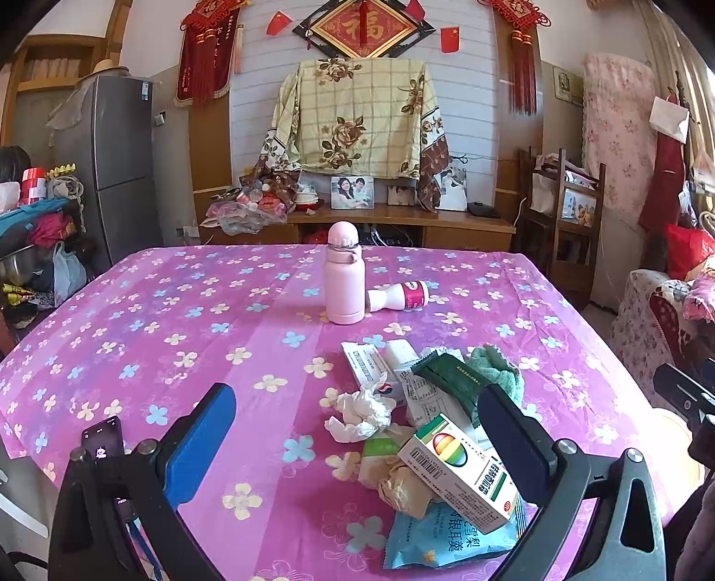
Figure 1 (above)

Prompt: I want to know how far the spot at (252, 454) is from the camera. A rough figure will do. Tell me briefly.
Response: Estimated at 25 centimetres.

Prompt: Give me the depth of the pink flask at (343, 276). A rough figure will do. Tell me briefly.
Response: I'd say 44 centimetres.

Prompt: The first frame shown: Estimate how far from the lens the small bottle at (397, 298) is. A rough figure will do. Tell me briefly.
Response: 50 centimetres or so.

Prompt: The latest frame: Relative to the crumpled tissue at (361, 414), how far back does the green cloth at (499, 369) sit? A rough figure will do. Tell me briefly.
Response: Close to 5 centimetres.

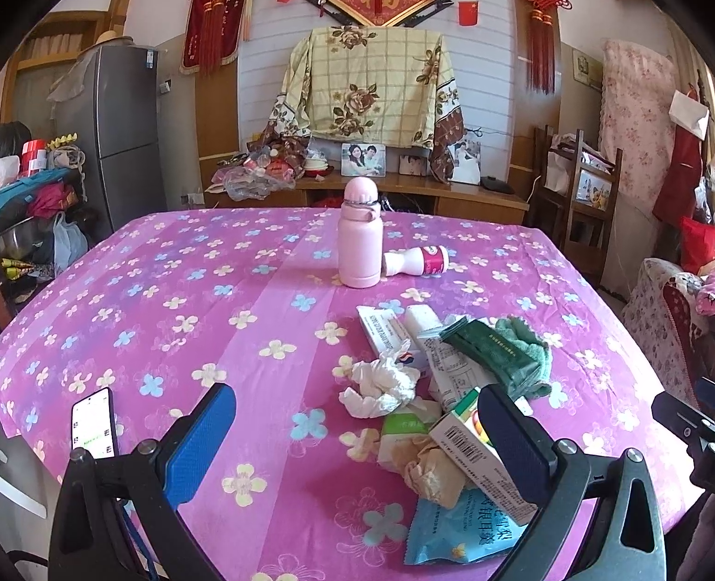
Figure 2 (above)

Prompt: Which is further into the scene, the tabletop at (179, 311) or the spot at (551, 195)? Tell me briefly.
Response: That's the spot at (551, 195).

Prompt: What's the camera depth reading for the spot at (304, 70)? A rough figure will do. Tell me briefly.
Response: 121 centimetres from the camera.

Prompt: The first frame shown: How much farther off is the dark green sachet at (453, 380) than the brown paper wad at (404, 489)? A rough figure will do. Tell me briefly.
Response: I'd say 8 centimetres.

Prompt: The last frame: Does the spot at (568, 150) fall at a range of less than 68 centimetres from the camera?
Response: no

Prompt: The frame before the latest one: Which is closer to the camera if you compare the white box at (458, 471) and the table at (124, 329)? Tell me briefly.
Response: The white box, by the look of it.

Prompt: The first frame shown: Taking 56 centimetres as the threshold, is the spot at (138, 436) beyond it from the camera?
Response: no

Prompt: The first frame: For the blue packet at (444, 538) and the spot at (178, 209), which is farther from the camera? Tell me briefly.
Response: the spot at (178, 209)

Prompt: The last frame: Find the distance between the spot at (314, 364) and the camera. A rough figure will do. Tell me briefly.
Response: I'd say 31 centimetres.

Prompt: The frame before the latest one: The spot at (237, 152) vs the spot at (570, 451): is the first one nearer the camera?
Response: no

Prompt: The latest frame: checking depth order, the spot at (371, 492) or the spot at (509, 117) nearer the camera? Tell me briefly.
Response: It looks like the spot at (371, 492) is nearer.

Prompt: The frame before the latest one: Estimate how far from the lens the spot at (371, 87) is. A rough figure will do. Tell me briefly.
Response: Roughly 132 centimetres from the viewpoint.

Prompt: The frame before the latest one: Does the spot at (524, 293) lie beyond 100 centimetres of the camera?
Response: no

